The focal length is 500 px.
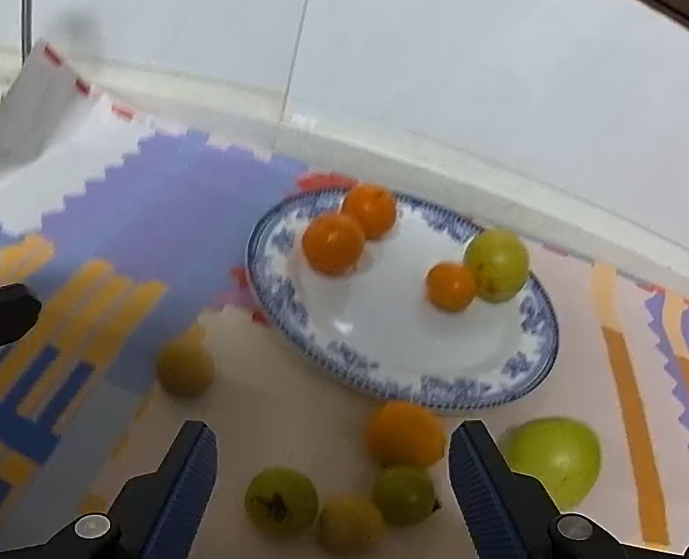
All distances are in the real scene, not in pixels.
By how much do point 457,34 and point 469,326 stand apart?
0.23 meters

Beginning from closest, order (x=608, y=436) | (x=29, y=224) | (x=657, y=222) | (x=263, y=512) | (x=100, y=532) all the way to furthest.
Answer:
(x=100, y=532), (x=263, y=512), (x=608, y=436), (x=29, y=224), (x=657, y=222)

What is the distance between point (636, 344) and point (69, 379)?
1.339 feet

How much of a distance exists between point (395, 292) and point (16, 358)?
0.776 ft

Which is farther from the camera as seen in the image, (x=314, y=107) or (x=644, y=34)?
(x=314, y=107)

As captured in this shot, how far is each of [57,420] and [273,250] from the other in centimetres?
17.1

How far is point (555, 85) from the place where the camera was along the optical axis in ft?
1.17

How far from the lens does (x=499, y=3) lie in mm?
329

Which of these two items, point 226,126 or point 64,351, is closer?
point 64,351

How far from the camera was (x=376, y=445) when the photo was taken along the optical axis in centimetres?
22.0

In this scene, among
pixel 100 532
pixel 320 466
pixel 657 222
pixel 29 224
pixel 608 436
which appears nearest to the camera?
pixel 100 532

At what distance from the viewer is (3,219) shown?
0.30 metres

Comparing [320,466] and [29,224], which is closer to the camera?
[320,466]

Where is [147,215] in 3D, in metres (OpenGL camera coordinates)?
(-0.142, 0.047, -0.337)

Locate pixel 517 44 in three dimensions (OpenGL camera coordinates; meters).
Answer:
(0.137, 0.187, -0.345)

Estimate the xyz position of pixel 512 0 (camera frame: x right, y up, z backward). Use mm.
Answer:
(131, 217, -325)

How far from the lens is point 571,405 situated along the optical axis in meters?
0.29

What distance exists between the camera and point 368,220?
1.169ft

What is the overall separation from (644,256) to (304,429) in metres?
0.36

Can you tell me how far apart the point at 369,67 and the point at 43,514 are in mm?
382

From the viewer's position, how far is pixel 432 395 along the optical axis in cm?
25.3

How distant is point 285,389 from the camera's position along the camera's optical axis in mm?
249

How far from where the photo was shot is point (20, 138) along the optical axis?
1.153 feet
